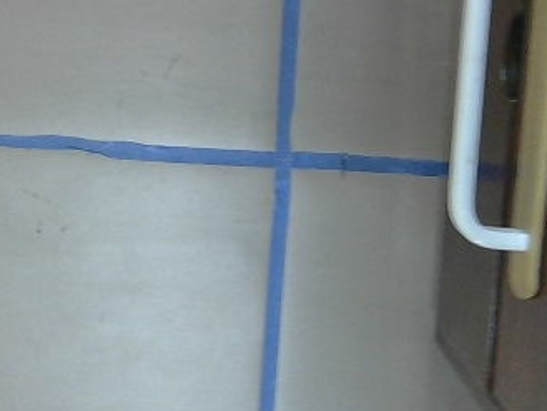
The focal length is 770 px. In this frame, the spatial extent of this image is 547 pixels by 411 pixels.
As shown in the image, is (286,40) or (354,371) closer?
(286,40)

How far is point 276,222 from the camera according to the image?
476mm

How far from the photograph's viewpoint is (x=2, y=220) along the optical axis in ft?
1.553

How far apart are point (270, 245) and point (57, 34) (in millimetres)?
180

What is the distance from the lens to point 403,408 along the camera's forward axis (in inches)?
19.49

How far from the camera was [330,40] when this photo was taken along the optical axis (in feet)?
1.512

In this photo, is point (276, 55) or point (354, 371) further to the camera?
point (354, 371)

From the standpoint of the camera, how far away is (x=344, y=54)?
18.19 inches

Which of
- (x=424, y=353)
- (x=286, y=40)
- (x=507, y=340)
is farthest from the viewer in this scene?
(x=424, y=353)

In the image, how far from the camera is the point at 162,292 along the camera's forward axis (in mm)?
482

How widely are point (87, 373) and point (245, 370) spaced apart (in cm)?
10.1

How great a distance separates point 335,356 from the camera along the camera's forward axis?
48.9 cm

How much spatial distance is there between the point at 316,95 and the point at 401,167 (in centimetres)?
6.8

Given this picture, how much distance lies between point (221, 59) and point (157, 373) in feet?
0.660

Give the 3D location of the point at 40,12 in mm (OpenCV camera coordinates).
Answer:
(-138, -114, 456)

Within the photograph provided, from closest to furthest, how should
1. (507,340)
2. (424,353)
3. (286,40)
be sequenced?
(507,340) → (286,40) → (424,353)

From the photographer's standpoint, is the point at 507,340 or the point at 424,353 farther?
the point at 424,353

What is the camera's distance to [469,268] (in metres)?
0.406

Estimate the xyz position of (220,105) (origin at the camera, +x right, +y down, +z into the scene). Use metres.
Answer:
(-0.032, -0.060, 0.465)

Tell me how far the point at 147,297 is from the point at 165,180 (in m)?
0.075

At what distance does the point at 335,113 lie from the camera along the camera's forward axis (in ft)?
1.532

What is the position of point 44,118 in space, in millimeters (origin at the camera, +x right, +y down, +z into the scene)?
(-139, -52, 465)

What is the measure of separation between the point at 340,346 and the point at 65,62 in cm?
24.3
